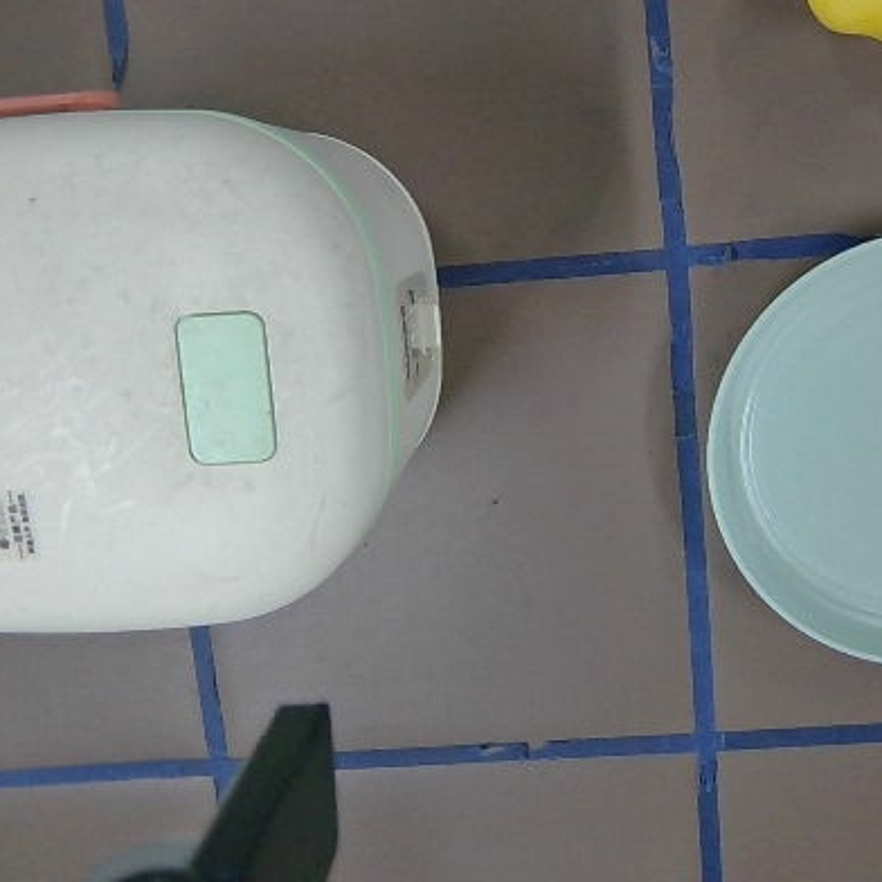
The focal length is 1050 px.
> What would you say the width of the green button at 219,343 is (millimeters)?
25 mm.
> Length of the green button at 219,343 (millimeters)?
45 mm.
